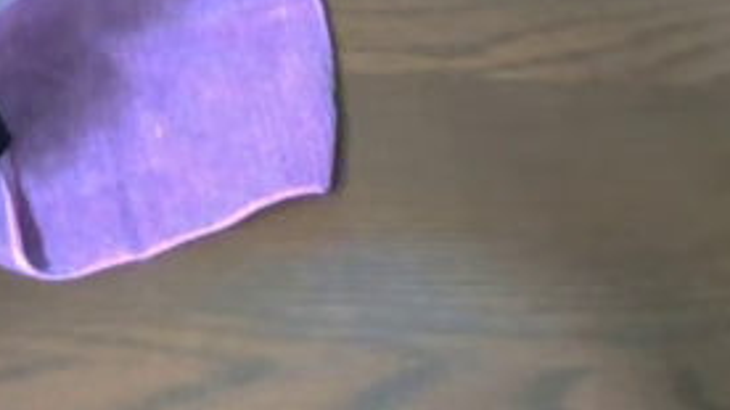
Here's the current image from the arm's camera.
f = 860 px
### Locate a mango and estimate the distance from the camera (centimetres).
There isn't a mango in this view.

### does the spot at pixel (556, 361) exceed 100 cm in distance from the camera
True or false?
false

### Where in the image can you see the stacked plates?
The camera can't see the stacked plates from here.

